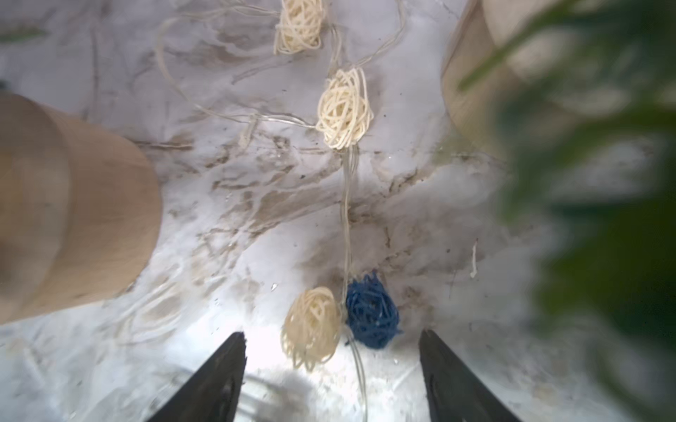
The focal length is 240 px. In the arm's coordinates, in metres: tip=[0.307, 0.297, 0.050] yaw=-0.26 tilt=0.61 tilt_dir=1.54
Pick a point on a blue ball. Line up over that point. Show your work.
Blue ball: at (370, 314)
Spot straight below the gripper: (340, 327)
Gap right in the image ~ 0.014 m
Gap up in the image ~ 0.006 m
Image right, in the arm's axes = (cos(yaw), sin(yaw)) = (cos(-0.26), sin(-0.26)) = (0.966, -0.257)
Image up, in the arm's axes = (-sin(yaw), cos(yaw)) = (0.257, 0.966)
Move = gap right * image right + gap up * image up = 0.014 * (0.966, -0.257) + 0.006 * (0.257, 0.966) = (0.015, 0.002) m
Goal = tip + move = (0.307, 0.297) + (0.015, 0.002) = (0.322, 0.299) m
Distance to move = sqrt(0.015**2 + 0.002**2) = 0.015 m
Lined up already (within 0.02 m)? 0.015 < 0.02, so yes
